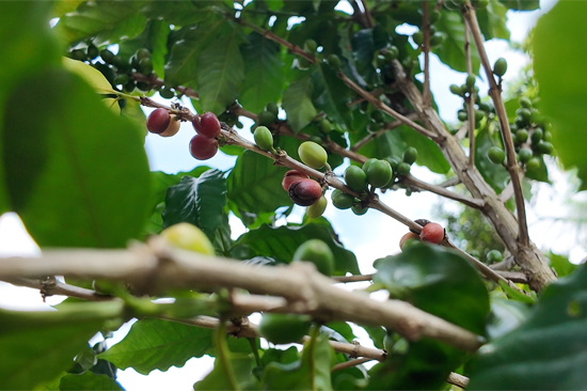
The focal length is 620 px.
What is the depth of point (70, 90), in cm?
17.6
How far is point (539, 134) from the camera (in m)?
0.44
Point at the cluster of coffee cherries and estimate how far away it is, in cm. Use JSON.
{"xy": [200, 125], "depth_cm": 28.6}
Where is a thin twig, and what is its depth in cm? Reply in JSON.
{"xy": [470, 98], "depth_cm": 41.9}
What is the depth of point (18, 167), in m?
0.18
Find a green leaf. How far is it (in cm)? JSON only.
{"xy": [294, 239], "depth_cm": 38.4}
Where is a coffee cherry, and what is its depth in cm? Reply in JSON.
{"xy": [284, 327], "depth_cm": 18.7}
